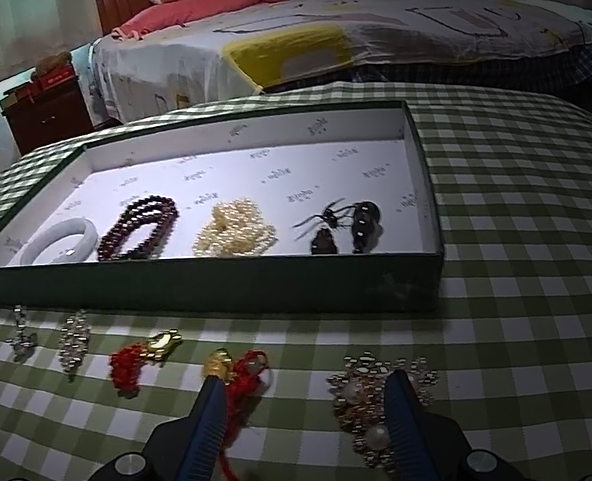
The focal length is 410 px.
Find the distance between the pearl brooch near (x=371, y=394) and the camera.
Approx. 14 centimeters
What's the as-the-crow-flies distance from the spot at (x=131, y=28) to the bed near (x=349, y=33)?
Approx. 176 centimeters
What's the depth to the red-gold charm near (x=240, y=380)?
Approx. 15 centimeters
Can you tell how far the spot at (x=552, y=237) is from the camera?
Approx. 21 centimeters
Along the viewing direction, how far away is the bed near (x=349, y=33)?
Approx. 63 centimeters
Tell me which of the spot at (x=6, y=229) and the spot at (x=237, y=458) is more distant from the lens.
The spot at (x=6, y=229)
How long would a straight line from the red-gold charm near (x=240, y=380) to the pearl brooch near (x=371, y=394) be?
Approx. 5 centimeters
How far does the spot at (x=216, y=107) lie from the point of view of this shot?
Approx. 54 centimeters
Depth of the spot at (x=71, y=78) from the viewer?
Approx. 181 centimeters
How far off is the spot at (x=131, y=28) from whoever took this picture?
Approx. 186 centimeters
